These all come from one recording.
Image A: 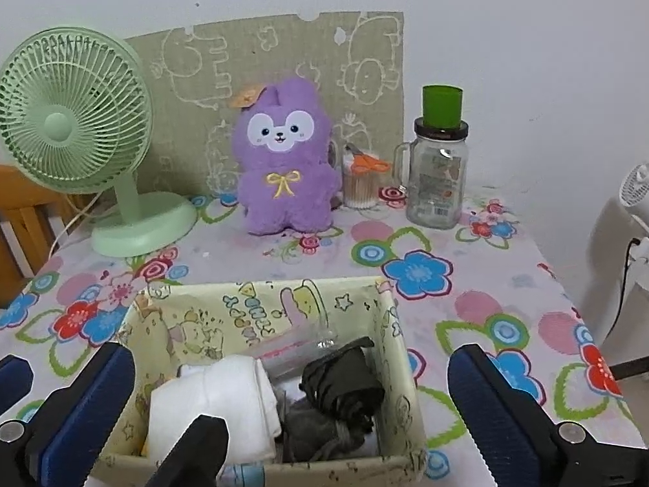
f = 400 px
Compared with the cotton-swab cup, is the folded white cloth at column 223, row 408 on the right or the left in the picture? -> left
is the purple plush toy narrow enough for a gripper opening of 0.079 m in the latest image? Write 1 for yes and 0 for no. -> 0
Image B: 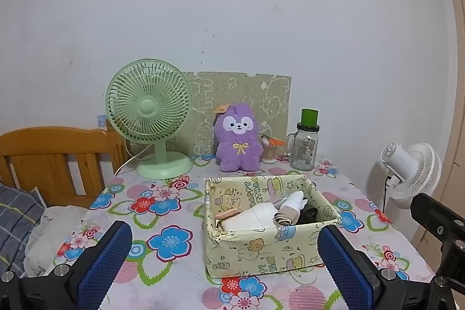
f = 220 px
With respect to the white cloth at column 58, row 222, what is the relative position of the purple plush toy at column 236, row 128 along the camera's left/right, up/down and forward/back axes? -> 0.518 m to the right, 0.273 m up, 0.152 m forward
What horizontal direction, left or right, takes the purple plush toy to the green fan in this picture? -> left
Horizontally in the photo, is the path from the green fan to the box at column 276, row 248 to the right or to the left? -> right
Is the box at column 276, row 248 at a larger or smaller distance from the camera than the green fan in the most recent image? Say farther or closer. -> closer
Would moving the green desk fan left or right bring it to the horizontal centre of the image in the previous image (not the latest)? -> right
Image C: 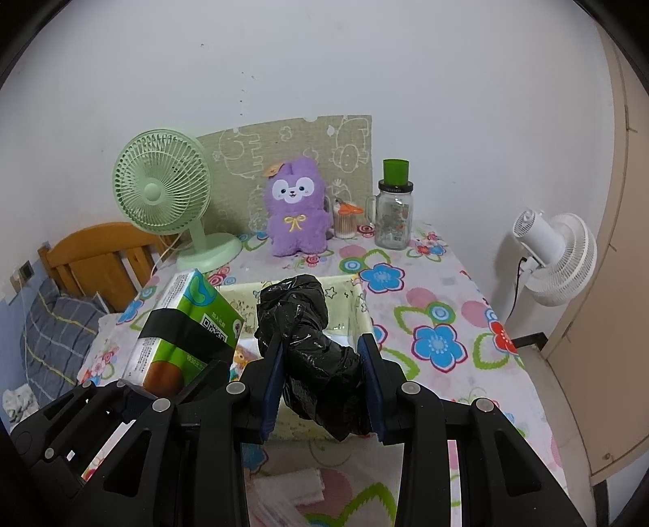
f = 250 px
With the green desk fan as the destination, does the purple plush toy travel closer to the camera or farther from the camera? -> closer
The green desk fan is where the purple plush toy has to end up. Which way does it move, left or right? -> left
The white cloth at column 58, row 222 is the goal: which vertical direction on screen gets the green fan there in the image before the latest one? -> down
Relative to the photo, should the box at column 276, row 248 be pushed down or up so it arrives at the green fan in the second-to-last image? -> up
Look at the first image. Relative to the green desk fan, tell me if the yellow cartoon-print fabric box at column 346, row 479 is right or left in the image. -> right
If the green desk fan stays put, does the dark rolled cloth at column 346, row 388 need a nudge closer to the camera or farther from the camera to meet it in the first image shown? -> farther
